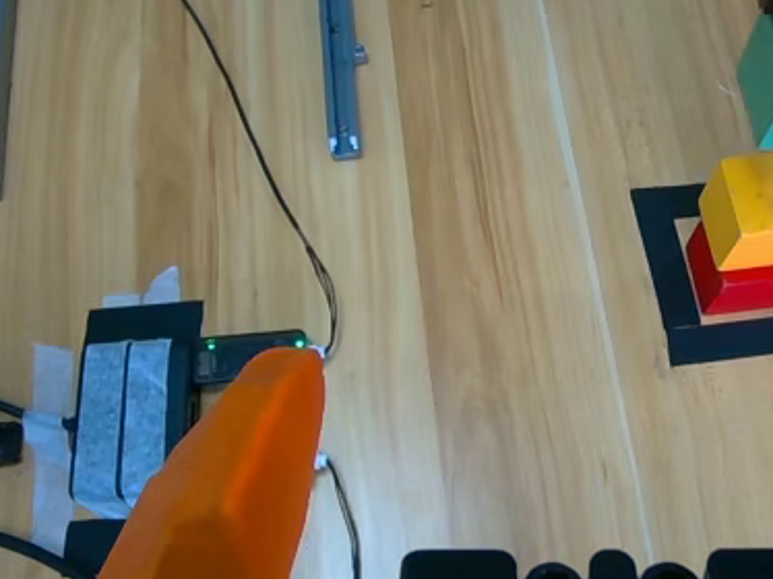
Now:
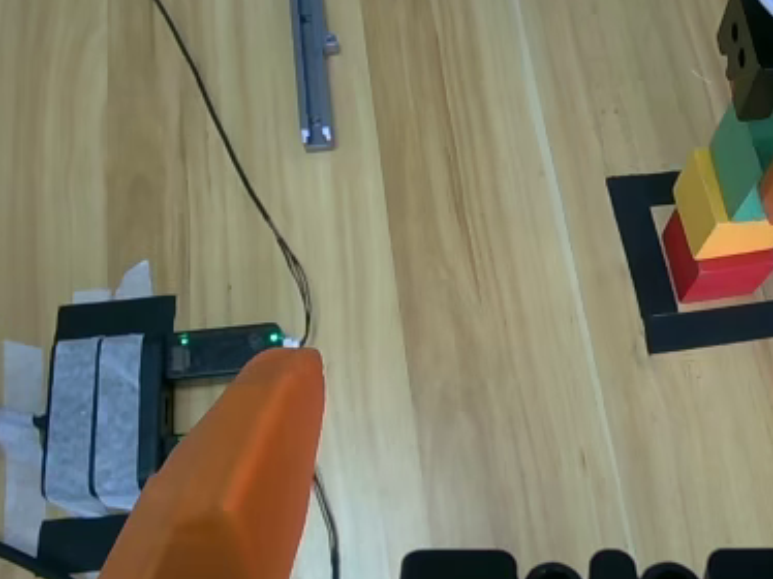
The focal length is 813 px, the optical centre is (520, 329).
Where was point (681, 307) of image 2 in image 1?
[703, 319]
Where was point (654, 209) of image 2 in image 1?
[678, 222]
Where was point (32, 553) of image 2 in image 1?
[58, 553]
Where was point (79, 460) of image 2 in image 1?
[106, 462]
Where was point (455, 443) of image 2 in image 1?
[477, 452]
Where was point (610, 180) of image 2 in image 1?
[634, 192]
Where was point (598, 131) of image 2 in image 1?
[622, 143]
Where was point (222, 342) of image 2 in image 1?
[247, 347]
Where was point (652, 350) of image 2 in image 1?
[674, 362]
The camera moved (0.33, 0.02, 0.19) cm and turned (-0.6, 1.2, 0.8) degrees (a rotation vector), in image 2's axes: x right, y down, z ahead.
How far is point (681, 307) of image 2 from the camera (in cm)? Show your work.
In image 1: (703, 319)
Lens distortion: small
Corrected for the turn = (703, 319) rotated by (0.6, -1.2, -0.8) degrees = (685, 308)
Parallax in x = 685 - 681 = 4 px, too small to triangulate
Depth by eye ≈ 41.6 cm
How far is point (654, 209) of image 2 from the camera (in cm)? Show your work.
In image 1: (678, 222)
Lens distortion: small
Corrected for the turn = (678, 222) rotated by (0.6, -1.2, -0.8) degrees = (659, 212)
Parallax in x = 659 - 654 = 5 px, too small to triangulate
Depth by eye ≈ 43.4 cm
